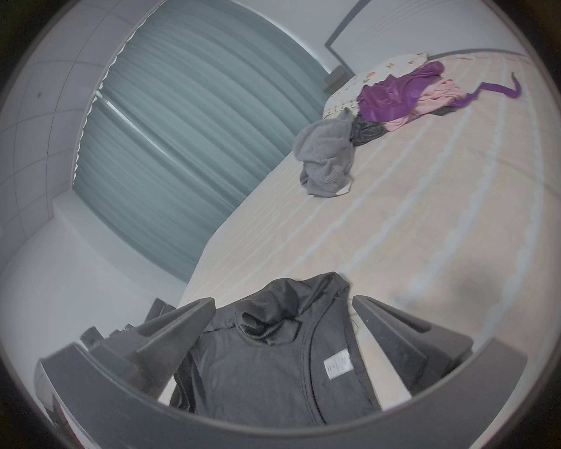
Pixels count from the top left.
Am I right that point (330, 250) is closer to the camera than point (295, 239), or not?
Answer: yes
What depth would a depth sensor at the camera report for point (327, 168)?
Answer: 27.3 cm
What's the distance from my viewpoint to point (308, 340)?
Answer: 14.9 cm
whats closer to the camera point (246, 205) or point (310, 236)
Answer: point (310, 236)
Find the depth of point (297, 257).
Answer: 27.1 cm
